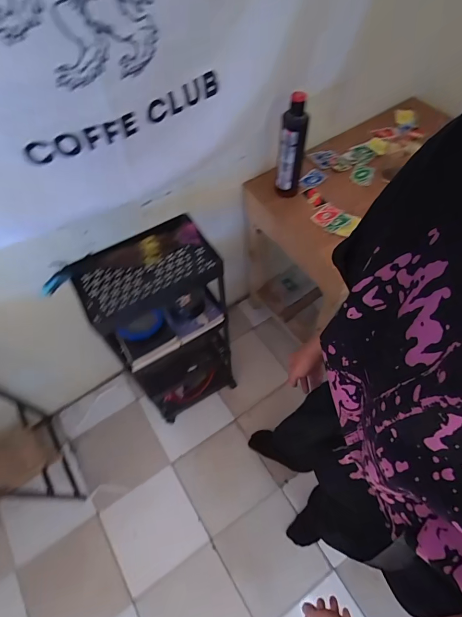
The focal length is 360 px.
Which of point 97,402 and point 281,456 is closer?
point 281,456

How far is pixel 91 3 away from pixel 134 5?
0.218 ft

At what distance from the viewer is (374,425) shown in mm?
320

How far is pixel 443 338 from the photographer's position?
245 millimetres

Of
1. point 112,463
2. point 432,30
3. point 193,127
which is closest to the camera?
point 193,127

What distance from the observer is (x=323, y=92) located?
977 millimetres

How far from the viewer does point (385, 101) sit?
1.177 metres

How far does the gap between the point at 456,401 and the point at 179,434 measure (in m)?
1.285

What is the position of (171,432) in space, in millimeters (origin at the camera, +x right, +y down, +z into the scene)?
(-227, 474, 1377)

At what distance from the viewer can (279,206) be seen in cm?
107.2

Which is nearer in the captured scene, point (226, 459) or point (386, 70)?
point (386, 70)

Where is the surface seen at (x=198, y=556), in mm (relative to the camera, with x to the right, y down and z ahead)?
(-107, 833, 1207)

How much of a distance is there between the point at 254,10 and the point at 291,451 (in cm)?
129.4

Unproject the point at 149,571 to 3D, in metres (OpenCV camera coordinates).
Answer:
(-0.267, 0.867, 1.189)

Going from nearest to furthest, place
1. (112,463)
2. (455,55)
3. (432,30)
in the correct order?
(432,30) < (455,55) < (112,463)

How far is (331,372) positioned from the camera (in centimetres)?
40.3

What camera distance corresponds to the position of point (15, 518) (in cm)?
114.2

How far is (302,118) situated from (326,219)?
0.280 m

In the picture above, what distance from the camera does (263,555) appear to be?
47.53 inches

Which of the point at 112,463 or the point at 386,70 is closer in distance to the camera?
the point at 386,70

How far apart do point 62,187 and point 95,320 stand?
283 mm

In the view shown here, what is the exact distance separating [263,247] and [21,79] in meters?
0.878

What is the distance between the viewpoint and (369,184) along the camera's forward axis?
1.097 m
